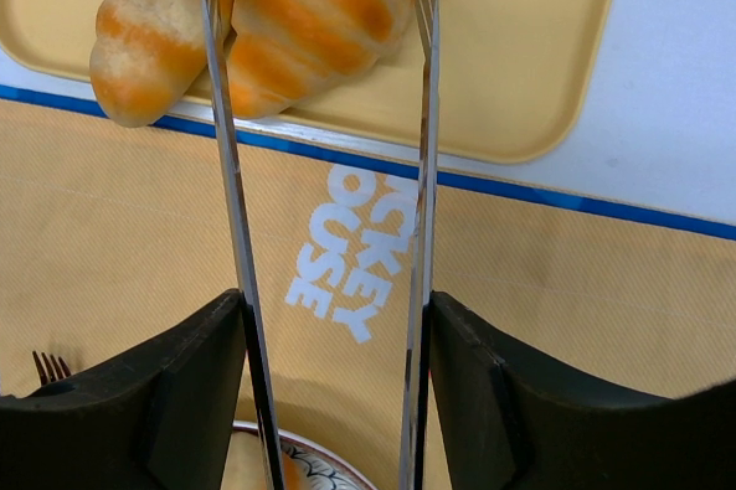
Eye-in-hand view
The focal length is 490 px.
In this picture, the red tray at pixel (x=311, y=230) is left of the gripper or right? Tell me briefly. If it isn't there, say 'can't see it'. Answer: can't see it
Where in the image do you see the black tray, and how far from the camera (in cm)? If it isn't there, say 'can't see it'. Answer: can't see it
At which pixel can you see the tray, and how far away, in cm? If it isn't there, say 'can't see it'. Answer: (x=538, y=60), 24 centimeters
